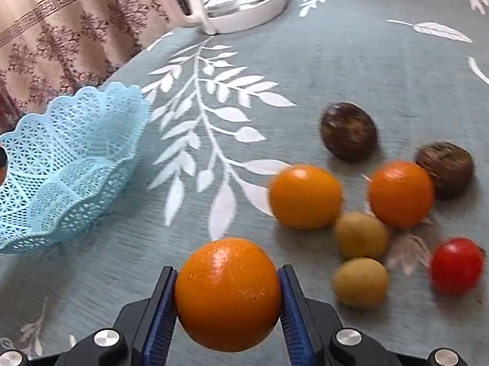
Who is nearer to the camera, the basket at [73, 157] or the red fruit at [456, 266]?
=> The red fruit is in front.
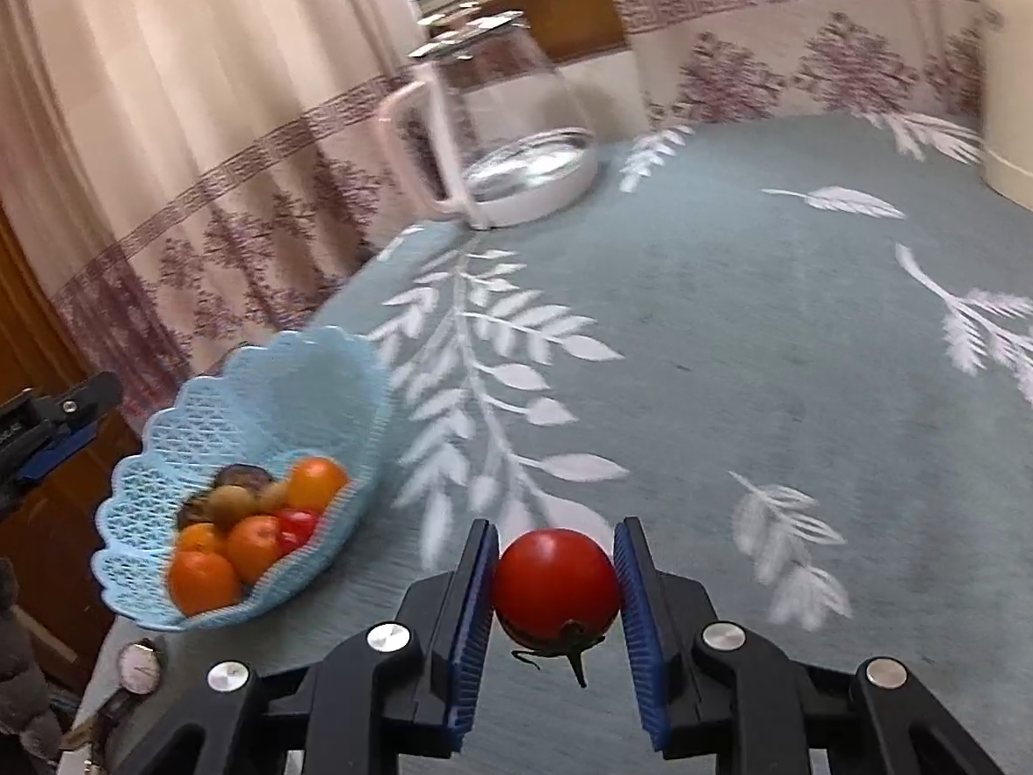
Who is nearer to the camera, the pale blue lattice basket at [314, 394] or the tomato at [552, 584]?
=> The tomato is in front.
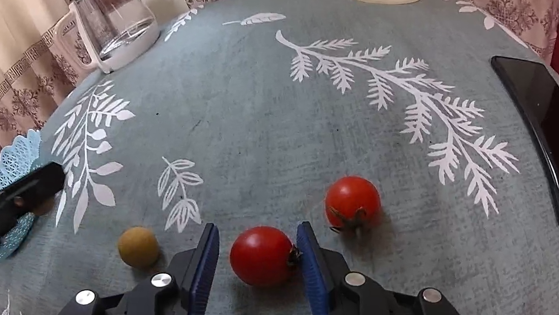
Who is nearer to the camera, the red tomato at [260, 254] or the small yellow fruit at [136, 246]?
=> The red tomato is in front.
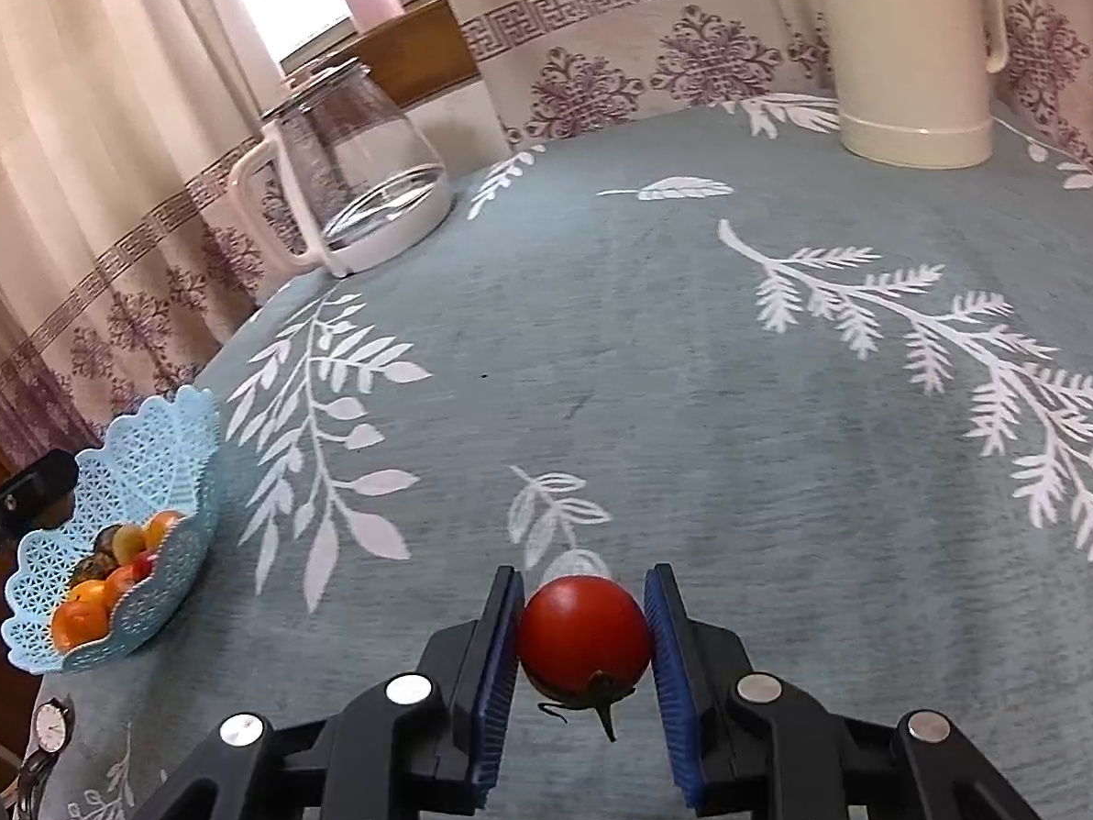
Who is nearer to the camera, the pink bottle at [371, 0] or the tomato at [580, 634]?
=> The tomato is in front.
